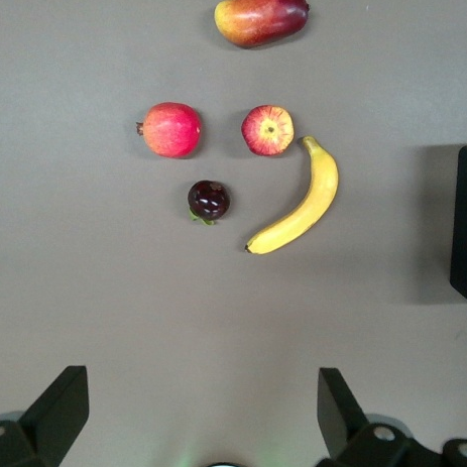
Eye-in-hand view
**Question:** Tell me the sideways distance I'd have to cover to line up with the red-and-yellow apple @ (x=267, y=125). Reply in plain English.
**Answer:** Roughly 6.3 centimetres to the right for the red-and-yellow apple @ (x=267, y=125).

**Question:** Give the fingertip-relative position of the uniformly red round fruit @ (x=170, y=125), gripper frame. Reply in plain English.
**Answer:** Estimate: 6.5 centimetres to the left, 18.2 centimetres up and 36.9 centimetres forward.

**Question:** the small dark fruit @ (x=209, y=201) less than 100 centimetres from the end effector fingertips
True or false?
**Answer:** True.

**Question:** How far should the end effector advance along its axis to be level with the banana @ (x=292, y=225)? Reply in plain English.
**Answer:** 41.5 centimetres or so.

**Question:** What's the z-distance of the red-and-yellow apple @ (x=267, y=125) from the camera? Reply in plain English.
**Answer:** Looks like 51.6 centimetres.

**Question:** Q: lateral offset of the banana @ (x=292, y=225) from the end effector's fingertips. Reply in plain English.
**Answer:** Estimate: 10.4 centimetres to the right.

